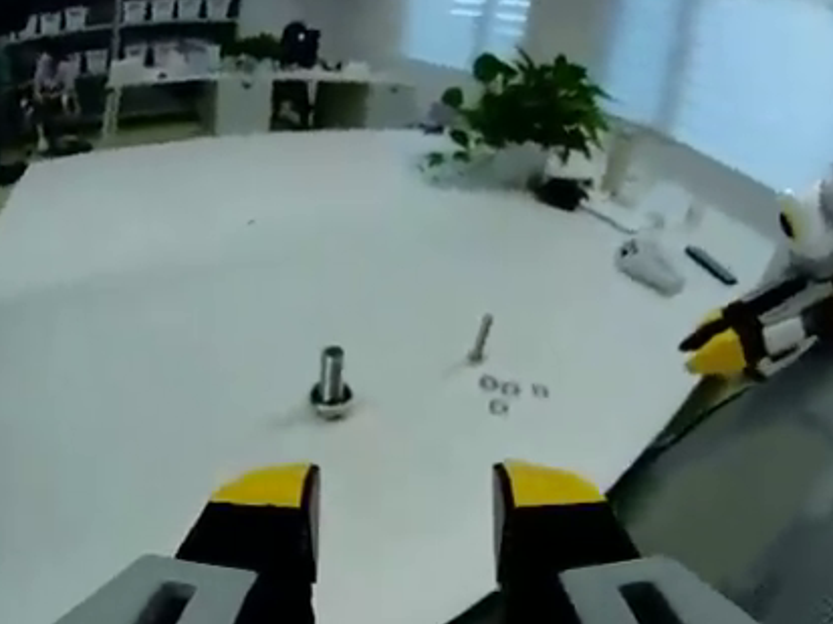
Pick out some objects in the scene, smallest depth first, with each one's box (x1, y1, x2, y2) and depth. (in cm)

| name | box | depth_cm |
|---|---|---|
| large metal bolt | [311, 345, 353, 420] | 34.5 |
| green potted plant | [428, 50, 609, 184] | 91.9 |
| white cabinet | [210, 75, 272, 135] | 268.2 |
| green potted plant | [222, 32, 282, 69] | 293.8 |
| white cabinet | [363, 83, 422, 129] | 355.2 |

